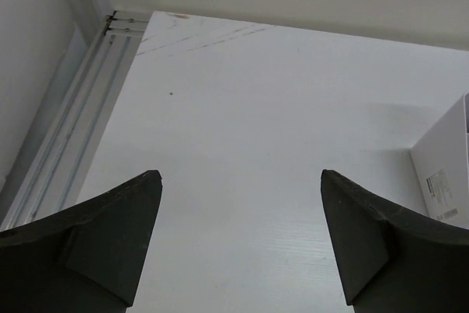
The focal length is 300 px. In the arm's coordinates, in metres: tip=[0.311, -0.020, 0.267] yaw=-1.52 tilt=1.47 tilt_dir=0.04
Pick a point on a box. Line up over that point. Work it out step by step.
Box: at (460, 200)
Going straight down, the gripper lands at: (228, 274)
Offset right in the image ≈ 0.276 m
Offset up in the image ≈ 0.072 m
Image right, in the arm's axes = (cos(yaw), sin(yaw)) = (cos(-1.52), sin(-1.52)) = (0.051, -0.999)
Image up, in the arm's axes = (-sin(yaw), cos(yaw)) = (0.999, 0.051)
Move = offset right × image right + offset up × image up = 0.276 × (0.051, -0.999) + 0.072 × (0.999, 0.051) = (0.086, -0.272) m
Goal = tip + move = (0.311, -0.020) + (0.086, -0.272) = (0.397, -0.292) m
Distance to move = √(0.086² + (-0.272)²) = 0.285 m
Already lined up (within 0.02 m)? 0.285 ≥ 0.02, so no
